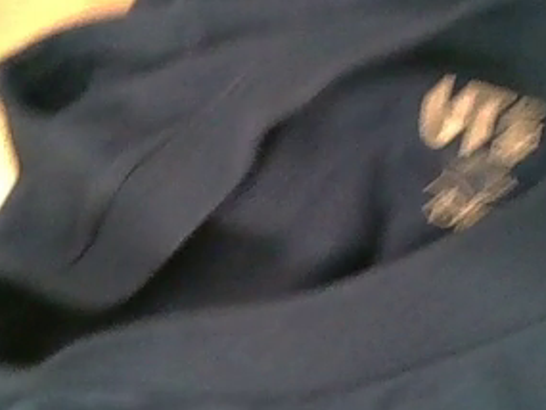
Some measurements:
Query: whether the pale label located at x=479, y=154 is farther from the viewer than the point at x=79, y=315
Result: no
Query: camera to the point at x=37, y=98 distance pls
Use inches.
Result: 8.1 in
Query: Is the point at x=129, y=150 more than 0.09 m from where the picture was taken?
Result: yes
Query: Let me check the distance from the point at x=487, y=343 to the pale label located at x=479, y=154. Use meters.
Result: 0.039 m
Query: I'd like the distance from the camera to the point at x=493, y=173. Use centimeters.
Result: 15.6 cm
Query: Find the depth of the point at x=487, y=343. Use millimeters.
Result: 156 mm
